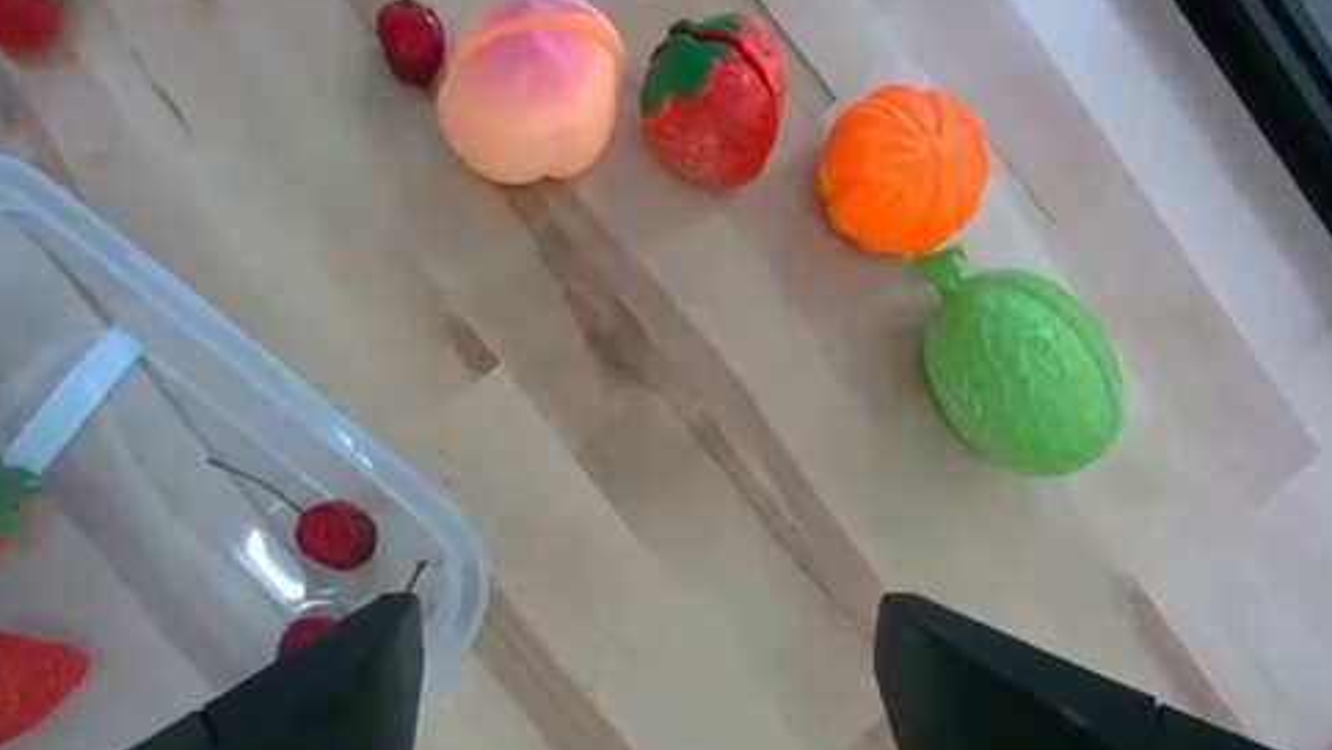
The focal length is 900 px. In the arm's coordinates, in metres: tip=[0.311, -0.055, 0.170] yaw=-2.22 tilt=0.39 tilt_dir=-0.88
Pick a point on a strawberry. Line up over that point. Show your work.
Strawberry: at (710, 106)
Spot straight below the gripper: (571, 548)
Offset right in the image ≈ 0.037 m
Offset up in the image ≈ 0.130 m
Image right, in the arm's axes = (cos(yaw), sin(yaw)) = (cos(-2.22), sin(-2.22)) = (-0.605, -0.797)
Image up, in the arm's axes = (-sin(yaw), cos(yaw)) = (0.797, -0.605)
Move = offset right × image right + offset up × image up = 0.037 × (-0.605, -0.797) + 0.130 × (0.797, -0.605) = (0.081, -0.108) m
New position = tip + move = (0.311, -0.055) + (0.081, -0.108) = (0.392, -0.163) m
Length of the move = √(0.081² + (-0.108)²) = 0.135 m
Lined up before the move (within 0.02 m)? 0.135 ≥ 0.02, so no
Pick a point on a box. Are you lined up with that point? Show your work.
Box: at (45, 541)
Spot straight below the gripper: (571, 548)
Offset right in the image ≈ -0.158 m
Offset up in the image ≈ 0.003 m
Image right, in the arm's axes = (cos(yaw), sin(yaw)) = (cos(-2.22), sin(-2.22)) = (-0.605, -0.797)
Image up, in the arm's axes = (-sin(yaw), cos(yaw)) = (0.797, -0.605)
Move = offset right × image right + offset up × image up = -0.158 × (-0.605, -0.797) + 0.003 × (0.797, -0.605) = (0.098, 0.124) m
New position = tip + move = (0.311, -0.055) + (0.098, 0.124) = (0.409, 0.069) m
Length of the move = √(0.098² + 0.124²) = 0.158 m
Lined up (within 0.02 m)? 0.158 ≥ 0.02, so no
